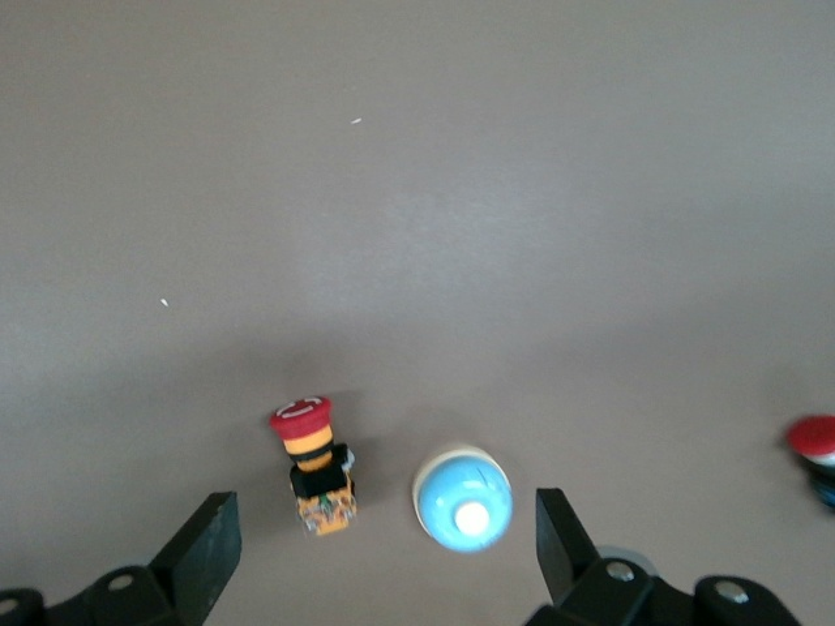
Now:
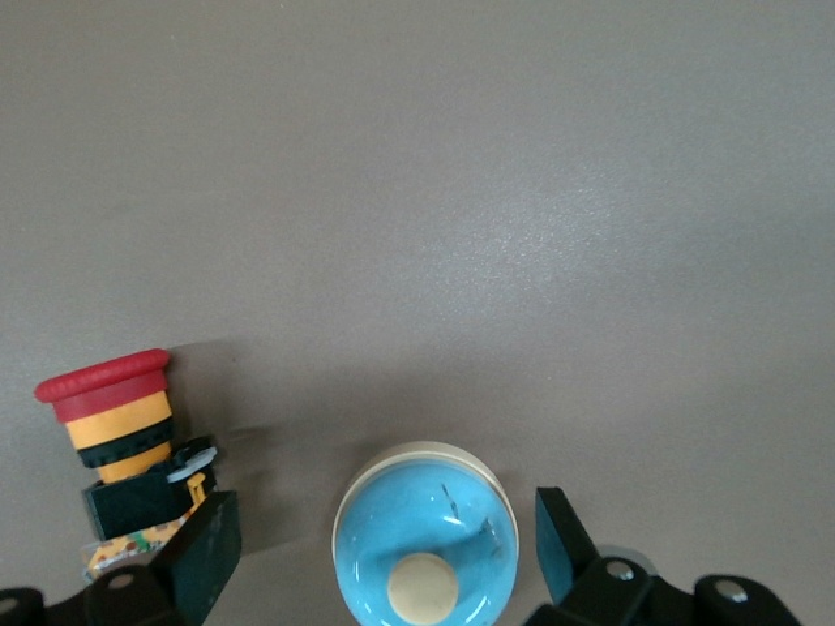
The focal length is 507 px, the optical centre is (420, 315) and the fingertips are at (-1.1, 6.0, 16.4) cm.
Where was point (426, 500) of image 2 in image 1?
[471, 477]
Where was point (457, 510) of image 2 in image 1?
[486, 482]
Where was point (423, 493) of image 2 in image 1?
[470, 473]
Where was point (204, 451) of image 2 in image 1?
[347, 452]
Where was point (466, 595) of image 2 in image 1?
[491, 520]
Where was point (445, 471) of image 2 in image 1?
[478, 463]
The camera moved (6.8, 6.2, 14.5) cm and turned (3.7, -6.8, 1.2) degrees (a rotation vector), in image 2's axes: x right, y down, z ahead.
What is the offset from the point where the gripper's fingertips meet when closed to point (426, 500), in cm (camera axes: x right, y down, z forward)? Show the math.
Same point in image 1: (471, 477)
Lens distortion: small
With the camera's turn undone = (471, 477) rotated by (-3.7, 6.8, -1.2) degrees = (539, 516)
Parallax in x = 539 - 426 = 113 px
Pixels from centre = 539 - 420 = 119 px
Depth = (focal length × move right - pixels from centre × move ahead) / parallax = (507 × 6.8 - 119 × 14.5) / 113 = (3447.6 - 1725.5) / 113 = 1722.1 / 113 = 15.2 cm
Right of the camera = (x - centre x) × depth / focal length = (426 - 420) × 15.2 / 507 = 0.2 cm
Down from the camera = (y - centre y) × depth / focal length = (500 - 315) × 15.2 / 507 = 5.5 cm
Offset = (right, down, depth) - fingertips = (0.2, 5.5, 15.2) - (-1.1, 6.0, 16.4) = (1.3, -0.5, -1.2) cm
Between the fingers? yes
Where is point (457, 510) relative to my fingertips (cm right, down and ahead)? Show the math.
Same point in image 1: (486, 482)
Lens distortion: small
With the camera's turn undone = (486, 482) rotated by (-3.7, 6.8, -1.2) degrees = (555, 522)
Parallax in x = 555 - 457 = 98 px
Pixels from centre = 555 - 420 = 135 px
Depth = (focal length × move right - pixels from centre × move ahead) / parallax = (507 × 6.8 - 135 × 14.5) / 98 = (3447.6 - 1957.5) / 98 = 1490.1 / 98 = 15.2 cm
Right of the camera = (x - centre x) × depth / focal length = (457 - 420) × 15.2 / 507 = 1.1 cm
Down from the camera = (y - centre y) × depth / focal length = (510 - 315) × 15.2 / 507 = 5.8 cm
Offset = (right, down, depth) - fingertips = (1.1, 5.8, 15.2) - (-1.1, 6.0, 16.4) = (2.2, -0.2, -1.2) cm
Between the fingers? maybe
